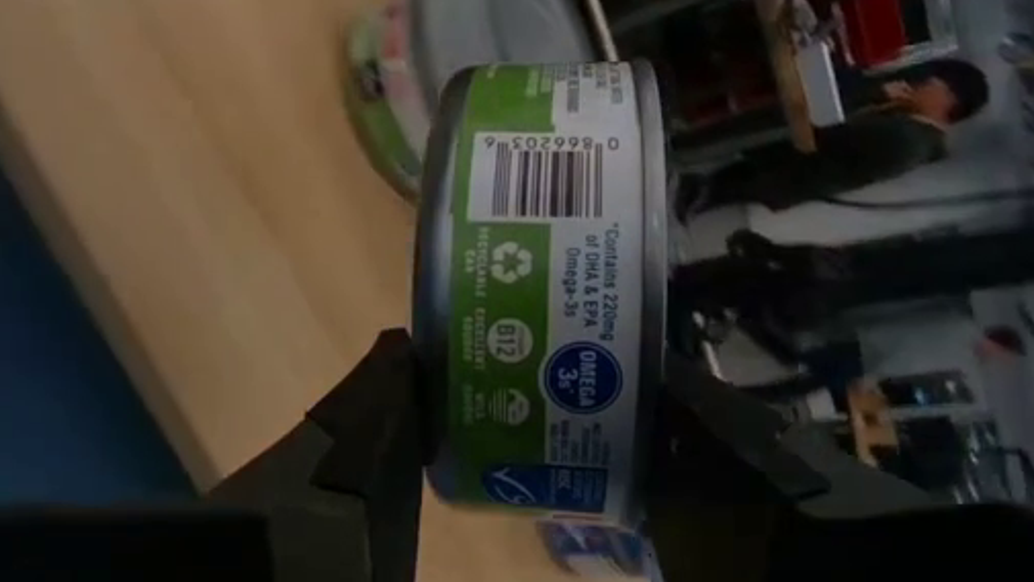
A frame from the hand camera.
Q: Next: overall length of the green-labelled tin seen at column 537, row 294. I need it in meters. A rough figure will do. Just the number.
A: 0.07
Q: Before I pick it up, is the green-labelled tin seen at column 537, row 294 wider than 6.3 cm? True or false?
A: False.
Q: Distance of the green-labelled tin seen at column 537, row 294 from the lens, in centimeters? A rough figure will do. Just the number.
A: 9
